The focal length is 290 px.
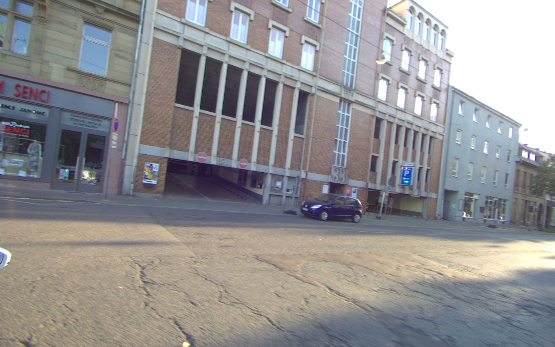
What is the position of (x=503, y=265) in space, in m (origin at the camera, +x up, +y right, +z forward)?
(-2.51, 6.95, 8.84)

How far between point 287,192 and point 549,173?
40.3 meters

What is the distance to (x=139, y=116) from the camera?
1446 centimetres

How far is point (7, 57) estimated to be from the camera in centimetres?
1181

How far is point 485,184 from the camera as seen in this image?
3435cm

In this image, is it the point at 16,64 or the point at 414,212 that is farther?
the point at 414,212

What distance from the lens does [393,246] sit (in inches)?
365

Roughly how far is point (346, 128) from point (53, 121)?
1813 centimetres

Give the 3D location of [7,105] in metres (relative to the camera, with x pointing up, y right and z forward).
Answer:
(3.03, -11.37, 11.93)

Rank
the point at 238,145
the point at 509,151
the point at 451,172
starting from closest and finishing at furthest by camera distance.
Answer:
the point at 238,145
the point at 451,172
the point at 509,151

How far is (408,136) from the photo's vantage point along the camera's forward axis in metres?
26.7

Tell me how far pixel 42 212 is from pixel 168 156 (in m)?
7.97

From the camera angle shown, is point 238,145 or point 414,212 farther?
point 414,212

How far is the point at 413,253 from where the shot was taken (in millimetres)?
8621

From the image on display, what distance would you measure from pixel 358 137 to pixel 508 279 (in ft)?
55.4

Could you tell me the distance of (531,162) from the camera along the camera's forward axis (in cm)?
4080

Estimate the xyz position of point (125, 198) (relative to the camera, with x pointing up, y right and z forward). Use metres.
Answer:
(-0.78, -7.27, 13.49)

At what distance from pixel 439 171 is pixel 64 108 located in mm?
30890

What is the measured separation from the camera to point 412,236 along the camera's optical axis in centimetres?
1251

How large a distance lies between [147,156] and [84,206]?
16.8ft

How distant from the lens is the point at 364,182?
23425mm

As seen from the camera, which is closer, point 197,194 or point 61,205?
point 61,205

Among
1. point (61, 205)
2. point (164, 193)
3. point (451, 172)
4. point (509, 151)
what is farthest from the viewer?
point (509, 151)
